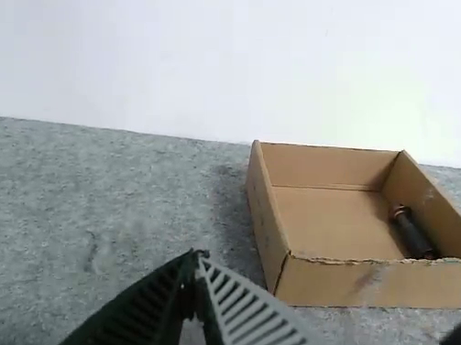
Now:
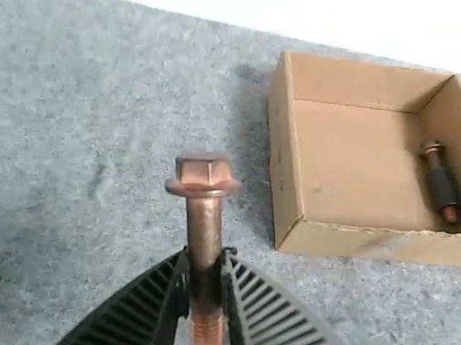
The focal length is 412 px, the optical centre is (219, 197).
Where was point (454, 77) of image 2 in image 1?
[402, 152]
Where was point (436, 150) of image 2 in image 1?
[403, 212]
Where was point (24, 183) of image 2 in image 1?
[21, 262]
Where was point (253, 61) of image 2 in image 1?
[229, 162]
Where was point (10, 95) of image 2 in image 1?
[13, 196]
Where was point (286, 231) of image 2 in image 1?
[277, 276]
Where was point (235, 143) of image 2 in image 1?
[220, 221]
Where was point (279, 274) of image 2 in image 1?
hidden
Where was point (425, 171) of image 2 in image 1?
[398, 232]
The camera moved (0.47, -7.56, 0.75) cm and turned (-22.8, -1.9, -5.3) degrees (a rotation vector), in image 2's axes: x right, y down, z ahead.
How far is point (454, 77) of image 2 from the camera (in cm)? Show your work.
Same point in image 1: (402, 152)
Lens distortion: small
Corrected for the turn = (402, 152) rotated by (22.8, 1.9, 5.3) degrees = (456, -12)
Disparity in y = -12 - 77 = -89 px
Pixels from centre = -12 - 197 = -209 px
Depth = (focal length × move down - pixels from centre × move ahead) / disparity = (412 × (-7.56) - (-209) × 0.75) / (-89) = (-3114.72 - (-156.75)) / (-89) = -2957.97 / (-89) = 33.2 cm
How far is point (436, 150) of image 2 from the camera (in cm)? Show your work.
Same point in image 1: (403, 212)
Lens distortion: small
Corrected for the turn = (403, 212) rotated by (22.8, 1.9, 5.3) degrees = (437, 60)
Disparity in y = 60 - 150 = -90 px
Pixels from centre = 60 - 197 = -137 px
Depth = (focal length × move down - pixels from centre × move ahead) / disparity = (412 × (-7.56) - (-137) × 0.75) / (-90) = (-3114.72 - (-102.75)) / (-90) = -3011.97 / (-90) = 33.5 cm
